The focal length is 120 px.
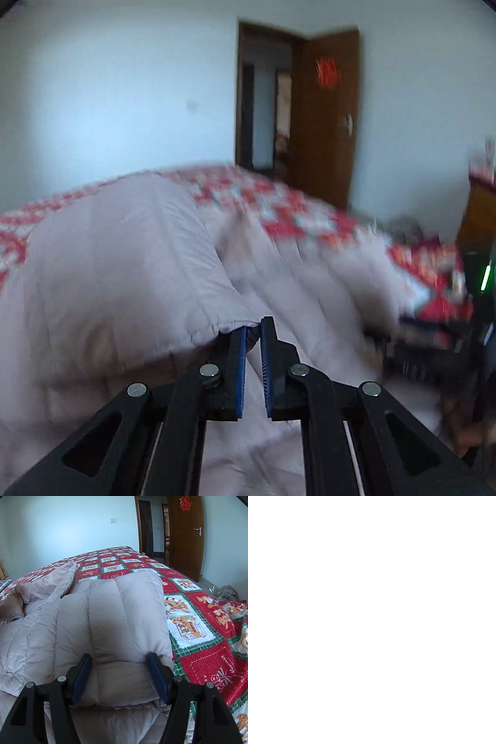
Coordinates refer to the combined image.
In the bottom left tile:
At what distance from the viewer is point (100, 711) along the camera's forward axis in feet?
0.26

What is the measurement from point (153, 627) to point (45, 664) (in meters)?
0.12

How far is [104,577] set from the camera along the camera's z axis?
355 millimetres

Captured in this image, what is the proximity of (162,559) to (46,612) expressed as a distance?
11.784 ft

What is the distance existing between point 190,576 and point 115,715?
95.51 inches

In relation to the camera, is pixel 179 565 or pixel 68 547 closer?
pixel 68 547

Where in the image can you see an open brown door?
[185,534]

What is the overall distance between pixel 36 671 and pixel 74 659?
4.7 cm

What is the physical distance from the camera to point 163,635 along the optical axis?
0.11 m

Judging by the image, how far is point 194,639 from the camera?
152mm

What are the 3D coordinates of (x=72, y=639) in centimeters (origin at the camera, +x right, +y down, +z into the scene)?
(-5.3, 2.0, 11.2)

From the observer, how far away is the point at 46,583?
0.23 meters

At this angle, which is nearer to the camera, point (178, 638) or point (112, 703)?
point (112, 703)

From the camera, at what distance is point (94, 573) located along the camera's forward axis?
0.40 m

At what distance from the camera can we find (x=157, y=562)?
49.3 centimetres

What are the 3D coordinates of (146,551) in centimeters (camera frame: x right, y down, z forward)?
(71.8, -220.0, 325.0)

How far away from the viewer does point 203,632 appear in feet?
0.53

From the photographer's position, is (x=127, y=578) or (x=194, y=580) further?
(x=194, y=580)
